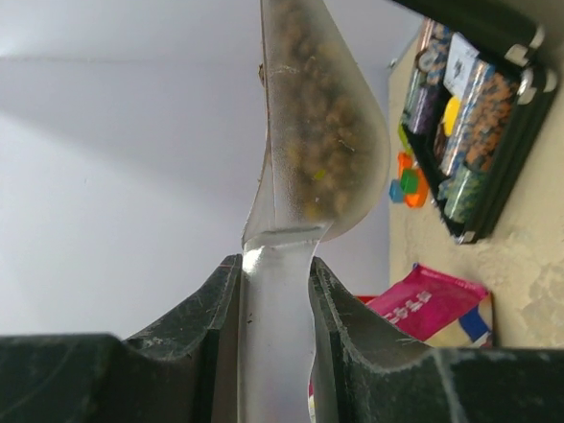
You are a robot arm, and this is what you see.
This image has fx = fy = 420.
Operator: Next: the surface at x=431, y=52 or the scoop located at x=317, y=122, which is closer to the camera? Tell me briefly.
Robot: That would be the scoop located at x=317, y=122.
Operator: How long would a straight line from the scoop located at x=317, y=122 to the surface at x=28, y=296 be (mm)? Tell me briefly.
Robot: The distance is about 1045 millimeters.
Operator: Which is more close to camera, the surface at x=181, y=160 or the surface at x=295, y=36? Tell me briefly.
Robot: The surface at x=295, y=36 is closer.
Operator: ok so the surface at x=400, y=154 and the surface at x=517, y=166, which one is further away from the camera in this shot
Tell me briefly.
Robot: Looks like the surface at x=400, y=154.
Operator: Compute the depth of the surface at x=137, y=244 in camera coordinates. Give it in mm. Tell me briefly.
Robot: 953 millimeters, roughly.
Operator: distance the surface at x=137, y=244 and the surface at x=431, y=52
Give it in mm. Tell me briefly.
Robot: It comes to 722 millimeters.
Operator: Distance from camera to the surface at x=28, y=296: does it exceed 450 millimeters? Write 1 for yes and 0 for no.
Robot: 1
